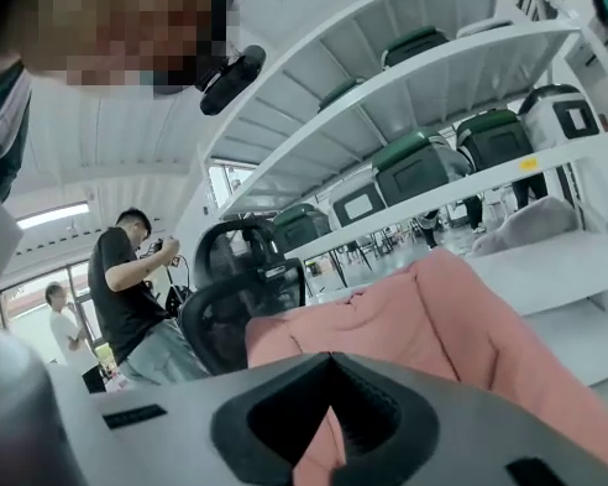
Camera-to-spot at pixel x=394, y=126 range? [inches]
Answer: Approx. 30.3 inches
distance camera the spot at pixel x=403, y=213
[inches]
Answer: Approx. 19.4 inches
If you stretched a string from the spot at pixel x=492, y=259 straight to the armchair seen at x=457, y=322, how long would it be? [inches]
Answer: Approx. 27.5 inches
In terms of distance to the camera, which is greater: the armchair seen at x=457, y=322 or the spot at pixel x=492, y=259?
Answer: The spot at pixel x=492, y=259
